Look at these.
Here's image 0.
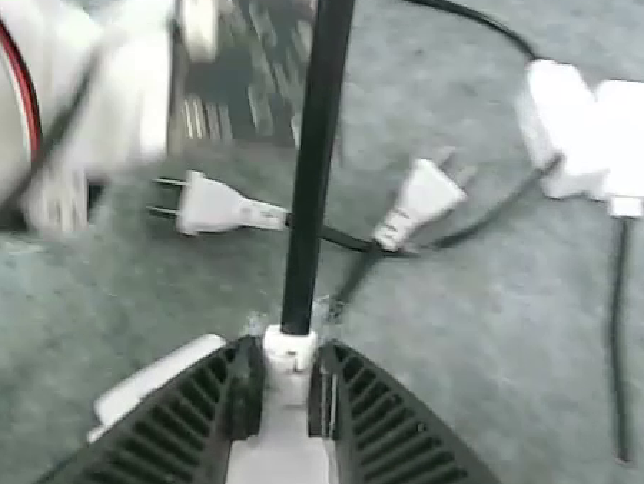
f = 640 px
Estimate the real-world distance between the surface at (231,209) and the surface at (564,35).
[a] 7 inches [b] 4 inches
a
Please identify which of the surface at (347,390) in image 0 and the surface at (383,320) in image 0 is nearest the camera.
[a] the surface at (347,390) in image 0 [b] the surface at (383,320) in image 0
a
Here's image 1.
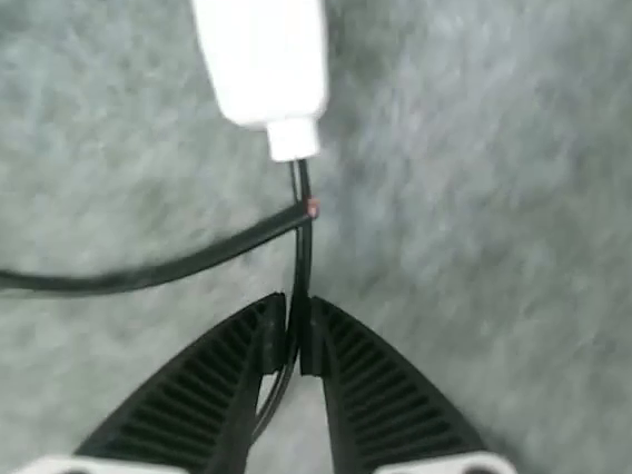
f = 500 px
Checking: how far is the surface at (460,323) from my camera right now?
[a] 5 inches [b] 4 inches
a
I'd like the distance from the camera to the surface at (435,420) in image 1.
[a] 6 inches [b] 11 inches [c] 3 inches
c
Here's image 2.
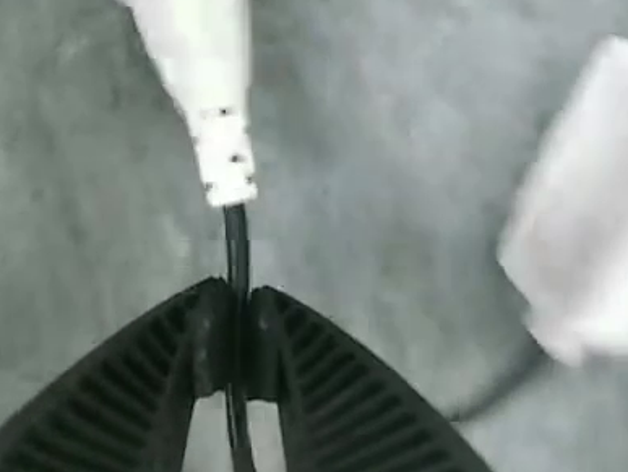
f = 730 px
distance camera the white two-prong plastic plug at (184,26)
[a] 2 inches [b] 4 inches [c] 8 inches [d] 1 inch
b
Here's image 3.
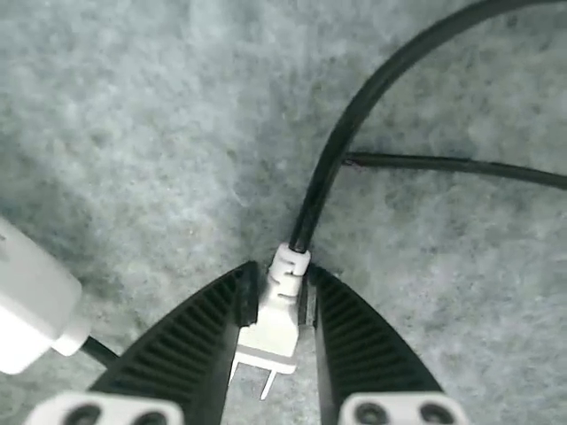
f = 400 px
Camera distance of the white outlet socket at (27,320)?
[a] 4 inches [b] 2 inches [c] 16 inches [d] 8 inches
a
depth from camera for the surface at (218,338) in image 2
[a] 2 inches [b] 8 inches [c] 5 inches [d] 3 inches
c
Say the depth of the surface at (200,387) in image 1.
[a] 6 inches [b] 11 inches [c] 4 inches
c
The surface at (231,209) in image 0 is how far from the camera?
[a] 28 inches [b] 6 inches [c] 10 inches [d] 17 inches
c
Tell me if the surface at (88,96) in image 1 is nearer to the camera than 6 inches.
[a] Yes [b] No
a
